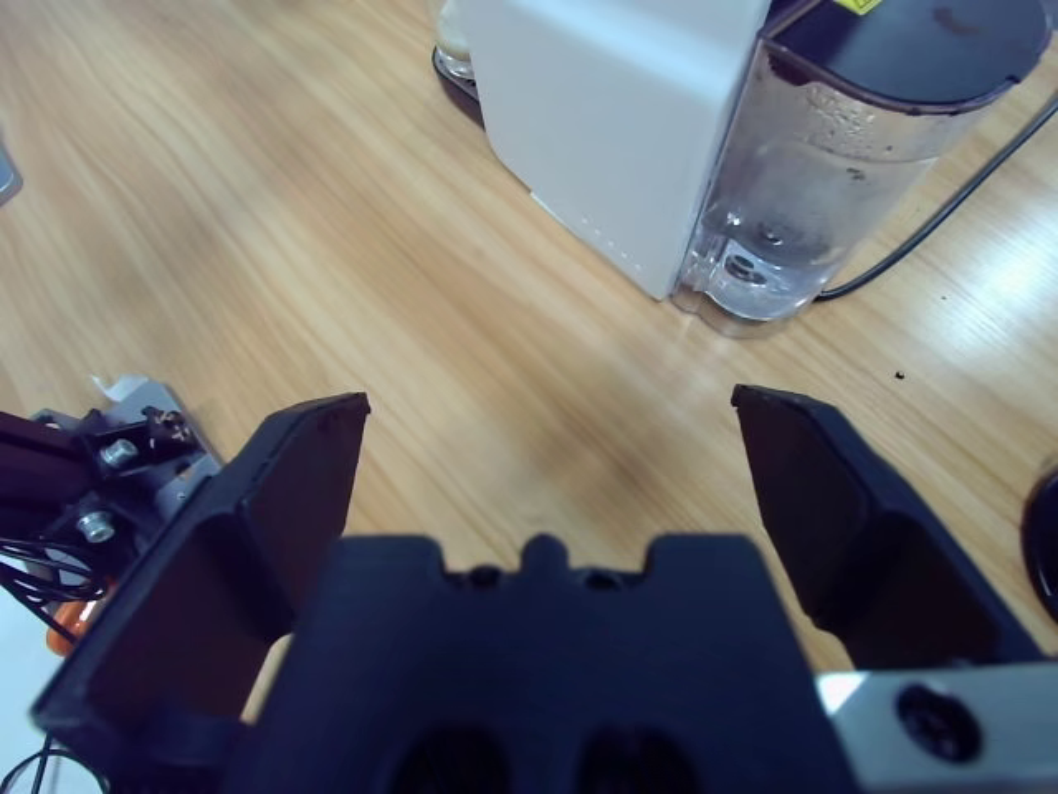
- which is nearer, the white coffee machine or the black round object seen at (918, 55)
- the black round object
